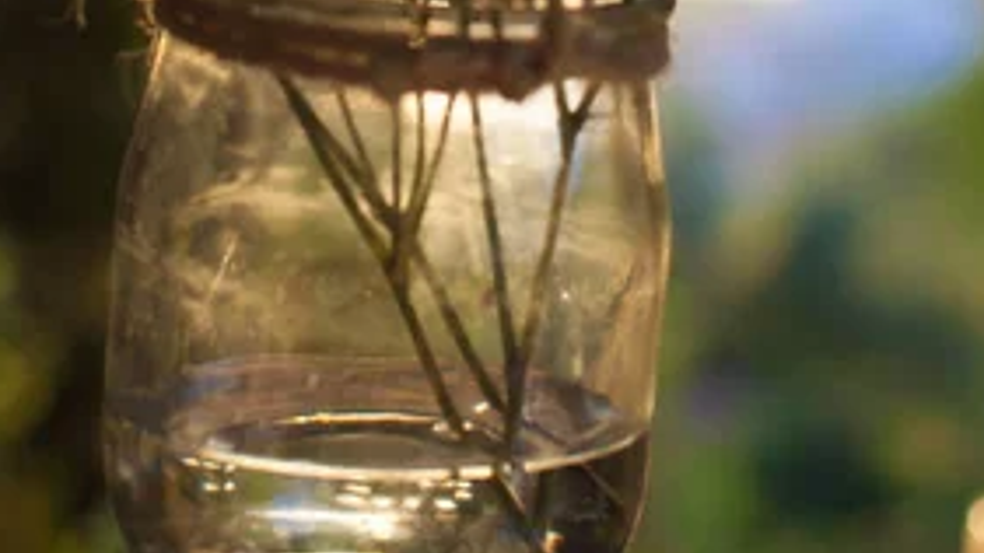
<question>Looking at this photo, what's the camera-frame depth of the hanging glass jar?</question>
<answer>approx. 50.1 centimetres</answer>
